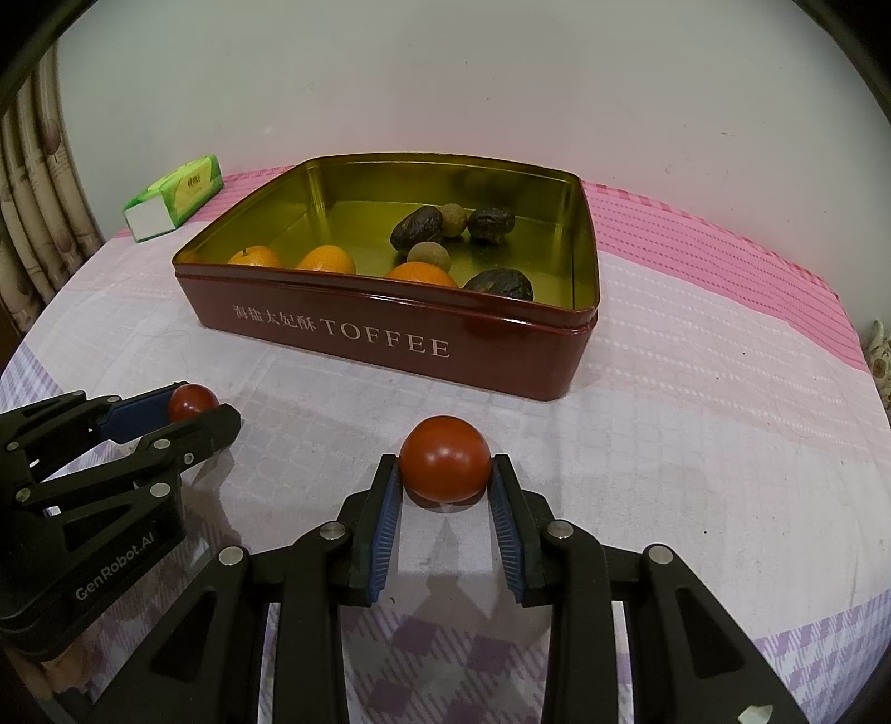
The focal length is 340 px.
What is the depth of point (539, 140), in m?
0.299
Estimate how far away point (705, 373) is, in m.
0.155
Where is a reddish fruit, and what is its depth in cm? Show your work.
Pixel: (444, 456)
Edge pixels: (399, 459), (490, 459)
Span in pixels = 490 - 399 = 91 px
True span ≈ 3.0 cm
Depth = focal length · true span / span in pixels = 340 · 3.0 / 91 = 11.2 cm
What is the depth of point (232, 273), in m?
0.137
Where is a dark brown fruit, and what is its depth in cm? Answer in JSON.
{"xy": [422, 224], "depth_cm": 19.5}
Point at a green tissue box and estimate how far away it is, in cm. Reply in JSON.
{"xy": [174, 197], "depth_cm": 28.1}
